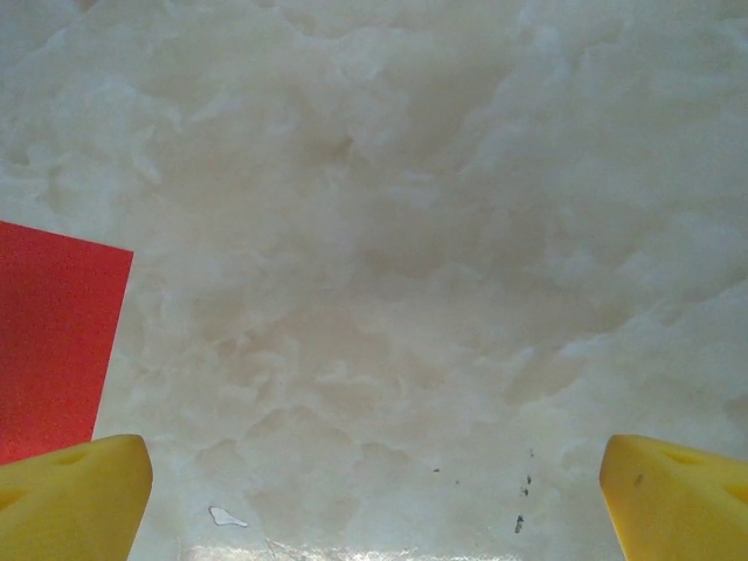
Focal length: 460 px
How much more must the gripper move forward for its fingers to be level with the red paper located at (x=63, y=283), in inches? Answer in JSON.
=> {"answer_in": 4.5}
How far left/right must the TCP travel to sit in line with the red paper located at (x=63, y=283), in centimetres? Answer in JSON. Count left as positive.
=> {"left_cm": 13.9}
